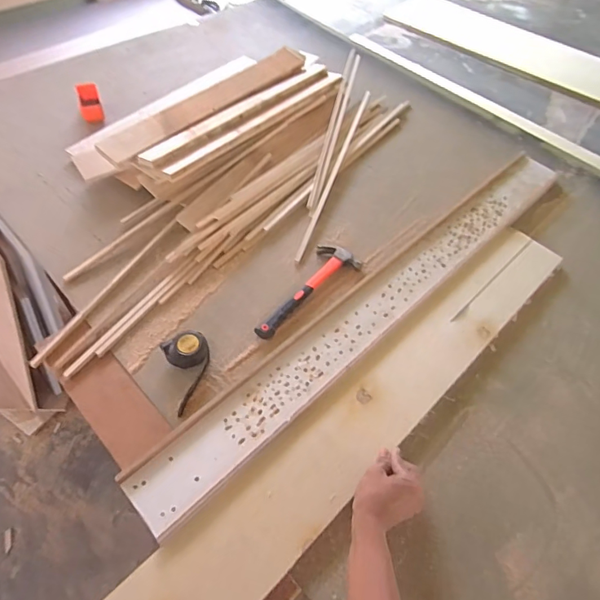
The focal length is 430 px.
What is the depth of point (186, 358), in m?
0.678
